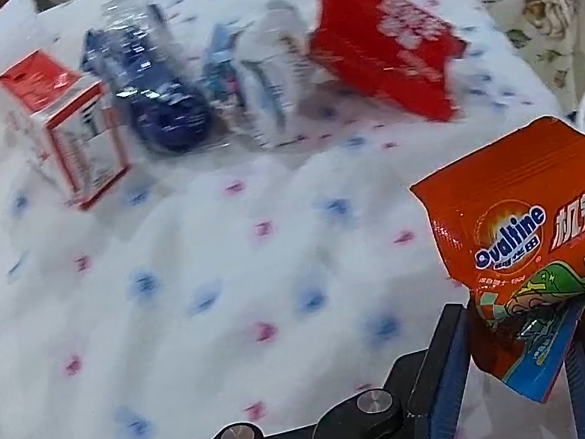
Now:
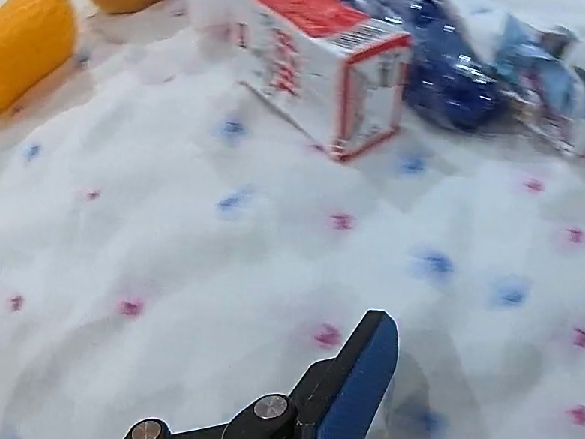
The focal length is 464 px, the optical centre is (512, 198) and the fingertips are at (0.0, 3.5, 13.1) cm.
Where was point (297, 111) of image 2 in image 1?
[54, 175]
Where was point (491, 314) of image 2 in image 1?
[187, 322]
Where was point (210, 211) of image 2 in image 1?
[3, 280]
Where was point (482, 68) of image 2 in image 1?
[183, 88]
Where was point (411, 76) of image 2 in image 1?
[128, 116]
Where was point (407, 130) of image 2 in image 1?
[137, 165]
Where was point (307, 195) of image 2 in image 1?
[60, 246]
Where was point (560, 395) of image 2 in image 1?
[242, 392]
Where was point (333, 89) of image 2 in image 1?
[52, 152]
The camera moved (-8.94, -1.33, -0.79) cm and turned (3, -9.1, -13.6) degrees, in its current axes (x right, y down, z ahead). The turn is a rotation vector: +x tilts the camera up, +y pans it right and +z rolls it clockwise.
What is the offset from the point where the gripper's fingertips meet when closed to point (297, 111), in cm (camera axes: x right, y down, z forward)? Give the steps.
Match in image 1: (54, 175)
Lens distortion: too large to triangulate
Depth ≈ 16.9 cm
Right of the camera ≈ -8.6 cm
Down from the camera ≈ -3.5 cm
From the fingertips = (right, down, depth) − fingertips = (-8.6, -3.5, 16.9) − (0.0, 3.5, 13.1) = (-8.6, -7.0, 3.8) cm
Between the fingers? no
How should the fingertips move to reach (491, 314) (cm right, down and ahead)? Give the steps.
Match in image 1: (187, 322)
Lens distortion: too large to triangulate
Depth ≈ 14.4 cm
Right of the camera = (x − centre x) × depth ÷ focal length = (491 − 512) × 14.4 ÷ 464 = -0.7 cm
Down from the camera = (y − centre y) × depth ÷ focal length = (314 − 198) × 14.4 ÷ 464 = 3.6 cm
From the fingertips = (right, down, depth) − fingertips = (-0.7, 3.6, 14.4) − (0.0, 3.5, 13.1) = (-0.7, 0.1, 1.3) cm
Between the fingers? maybe
